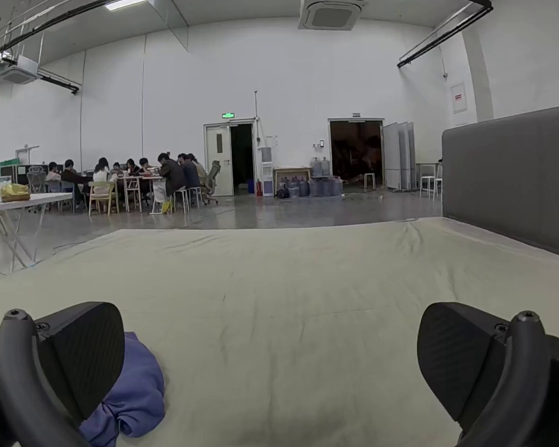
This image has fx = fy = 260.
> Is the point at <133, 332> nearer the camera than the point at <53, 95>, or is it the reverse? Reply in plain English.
The point at <133, 332> is closest.
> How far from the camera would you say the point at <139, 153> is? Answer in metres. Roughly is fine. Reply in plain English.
That's 6.8m.
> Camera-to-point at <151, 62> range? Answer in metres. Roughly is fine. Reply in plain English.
Close to 6.2m.
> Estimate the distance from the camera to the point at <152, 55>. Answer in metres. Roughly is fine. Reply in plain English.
It's roughly 6.1m from the lens.
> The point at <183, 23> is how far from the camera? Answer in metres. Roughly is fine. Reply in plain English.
Roughly 5.5m from the viewpoint.
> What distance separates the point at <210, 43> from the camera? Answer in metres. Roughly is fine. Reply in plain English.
It's roughly 6.2m from the lens.
